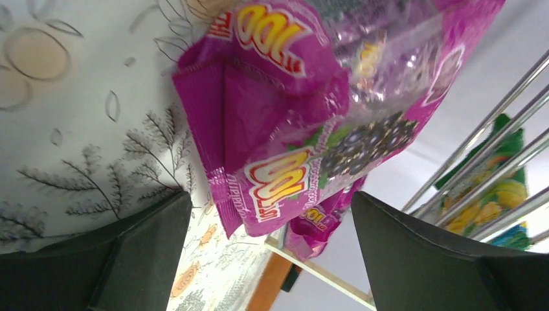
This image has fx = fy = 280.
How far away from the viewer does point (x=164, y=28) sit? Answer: Approx. 89 millimeters.
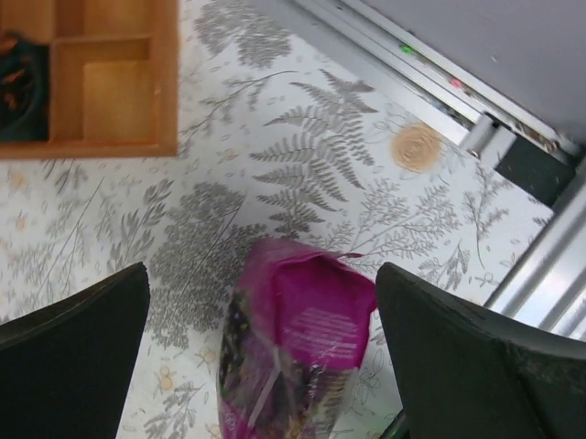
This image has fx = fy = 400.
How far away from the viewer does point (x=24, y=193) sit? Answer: Approx. 352 millimeters.
